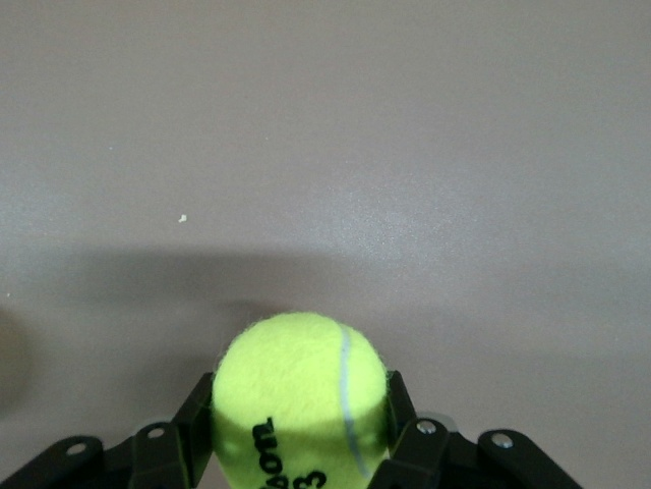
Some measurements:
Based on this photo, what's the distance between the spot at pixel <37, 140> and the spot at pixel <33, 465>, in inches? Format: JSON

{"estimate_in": 7.5}

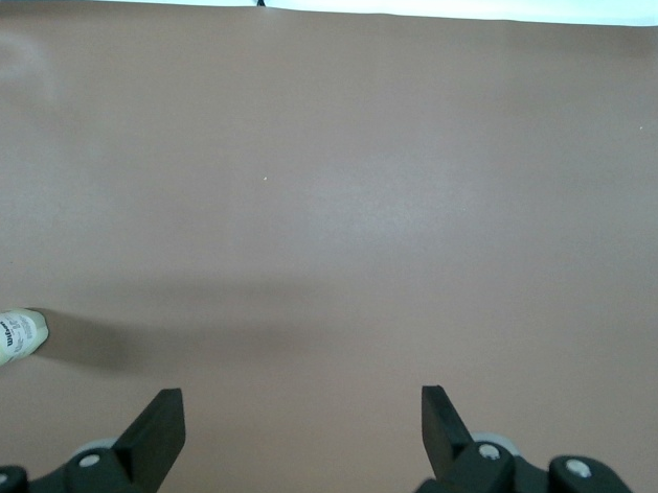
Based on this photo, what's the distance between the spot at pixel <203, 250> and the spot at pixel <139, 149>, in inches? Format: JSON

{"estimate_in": 7.2}

